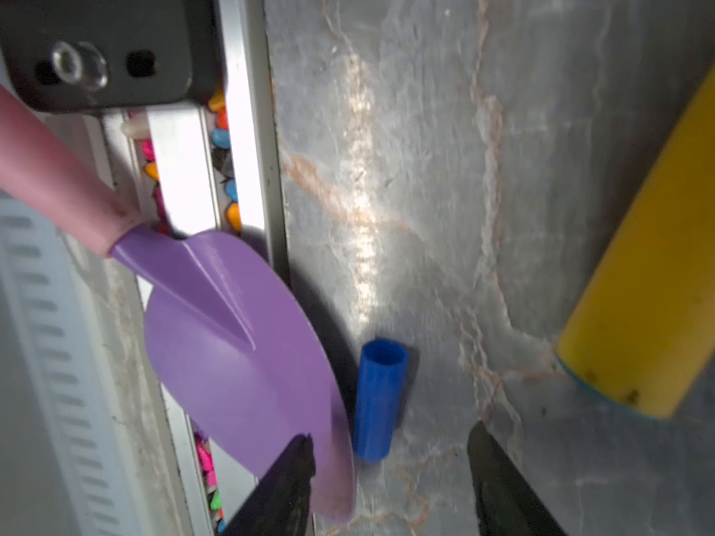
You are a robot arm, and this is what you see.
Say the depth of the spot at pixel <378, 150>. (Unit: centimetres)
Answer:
About 9.0 cm from the camera.
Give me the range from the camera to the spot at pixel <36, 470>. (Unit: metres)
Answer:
Close to 0.193 m.
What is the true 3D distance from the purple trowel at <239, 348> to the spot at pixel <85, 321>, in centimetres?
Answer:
Approximately 7.1 cm.
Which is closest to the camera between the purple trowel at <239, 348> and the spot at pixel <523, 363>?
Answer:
That's the spot at pixel <523, 363>.
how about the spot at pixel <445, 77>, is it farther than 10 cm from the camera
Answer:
Nope.
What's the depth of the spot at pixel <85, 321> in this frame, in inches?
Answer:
Roughly 5.7 in.
